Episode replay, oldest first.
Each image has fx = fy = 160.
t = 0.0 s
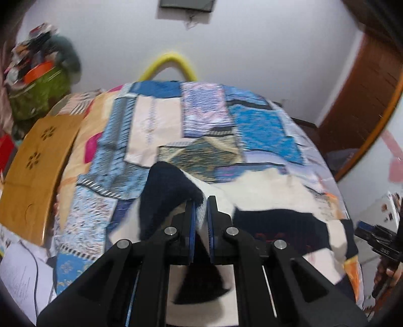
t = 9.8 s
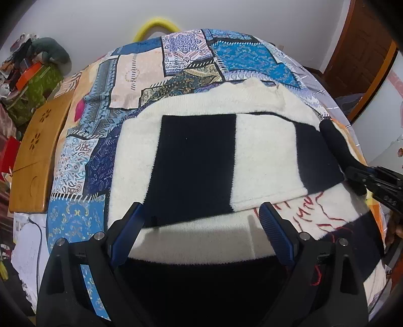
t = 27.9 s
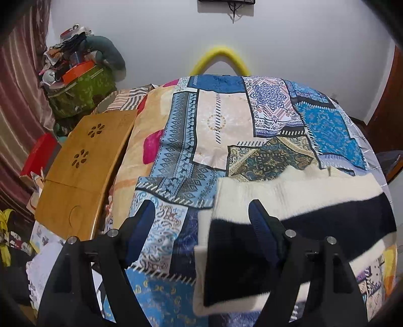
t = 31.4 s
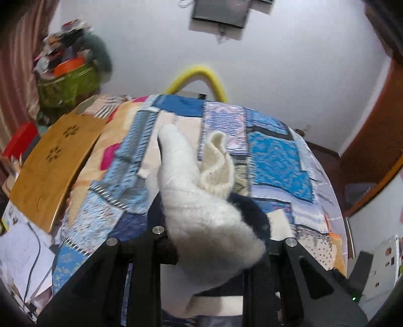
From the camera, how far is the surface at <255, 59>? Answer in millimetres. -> 1018
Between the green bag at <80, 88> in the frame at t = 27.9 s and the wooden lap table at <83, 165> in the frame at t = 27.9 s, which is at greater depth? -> green bag
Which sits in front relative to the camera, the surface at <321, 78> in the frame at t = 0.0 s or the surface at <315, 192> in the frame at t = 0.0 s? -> surface at <315, 192> in the frame at t = 0.0 s
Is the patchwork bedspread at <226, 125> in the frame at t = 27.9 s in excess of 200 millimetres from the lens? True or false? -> True.
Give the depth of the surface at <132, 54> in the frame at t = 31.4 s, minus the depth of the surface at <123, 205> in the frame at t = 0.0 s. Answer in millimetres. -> 726
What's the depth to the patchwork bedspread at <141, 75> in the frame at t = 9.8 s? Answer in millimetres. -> 405
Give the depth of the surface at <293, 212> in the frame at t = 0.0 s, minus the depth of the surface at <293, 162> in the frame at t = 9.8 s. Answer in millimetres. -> 80
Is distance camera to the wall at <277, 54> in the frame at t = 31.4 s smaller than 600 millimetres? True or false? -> False.
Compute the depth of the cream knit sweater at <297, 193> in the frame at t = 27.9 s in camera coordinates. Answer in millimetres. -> 209
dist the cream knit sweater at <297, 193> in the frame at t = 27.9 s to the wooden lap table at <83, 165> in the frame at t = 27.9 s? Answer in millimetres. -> 558
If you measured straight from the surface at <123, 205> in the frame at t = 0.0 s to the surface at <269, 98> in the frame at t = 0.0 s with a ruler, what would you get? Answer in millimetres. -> 1737
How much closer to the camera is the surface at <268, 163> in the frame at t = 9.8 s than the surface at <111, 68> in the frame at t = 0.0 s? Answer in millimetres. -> 807
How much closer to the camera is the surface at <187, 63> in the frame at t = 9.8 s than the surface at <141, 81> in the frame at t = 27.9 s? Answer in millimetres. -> 797
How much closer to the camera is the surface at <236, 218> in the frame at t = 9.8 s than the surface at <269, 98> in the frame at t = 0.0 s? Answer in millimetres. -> 1368
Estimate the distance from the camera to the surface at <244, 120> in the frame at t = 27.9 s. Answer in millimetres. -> 424
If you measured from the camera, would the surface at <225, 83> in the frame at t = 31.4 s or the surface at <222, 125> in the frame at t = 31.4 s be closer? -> surface at <222, 125> in the frame at t = 31.4 s
